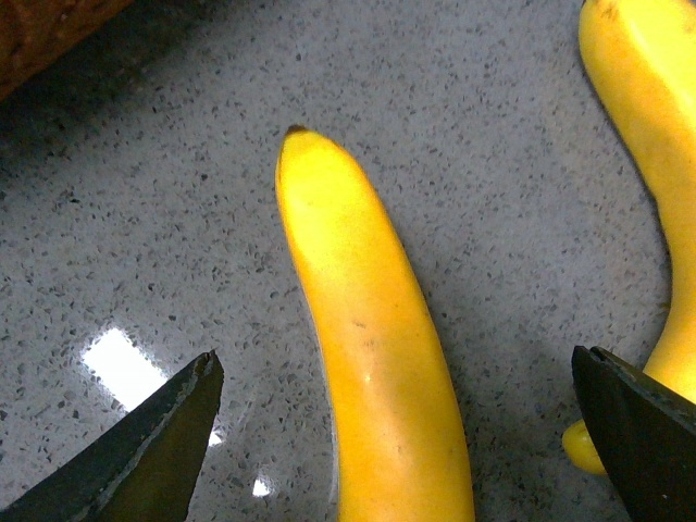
camera to the point at x=427, y=491 distance pls
Measure in meters. Return JSON.
=> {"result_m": 0.106}
camera to the point at x=333, y=100 distance pls
Measure in meters. Return JSON.
=> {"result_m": 0.181}
camera to the point at x=637, y=383 distance pls
Measure in meters. Return JSON.
=> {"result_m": 0.084}
